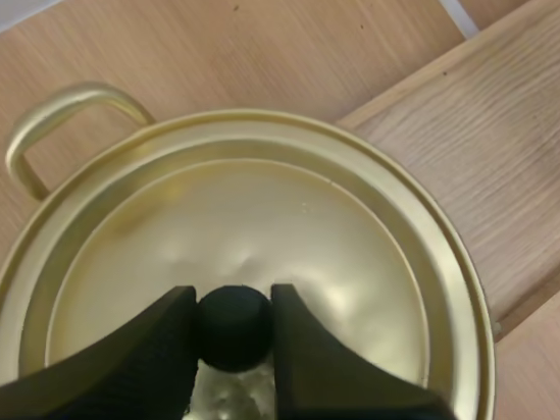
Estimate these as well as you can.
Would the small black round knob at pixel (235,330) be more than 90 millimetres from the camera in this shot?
yes
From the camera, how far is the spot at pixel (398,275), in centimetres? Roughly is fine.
Close to 17 centimetres.
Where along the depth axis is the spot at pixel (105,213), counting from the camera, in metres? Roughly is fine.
The spot at pixel (105,213) sits about 0.15 metres away.
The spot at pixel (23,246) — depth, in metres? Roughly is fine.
I'd estimate 0.14 metres.
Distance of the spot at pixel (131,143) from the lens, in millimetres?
Approximately 153 millimetres.
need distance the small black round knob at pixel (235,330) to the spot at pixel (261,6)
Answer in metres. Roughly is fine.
Best guess: 0.21 metres.
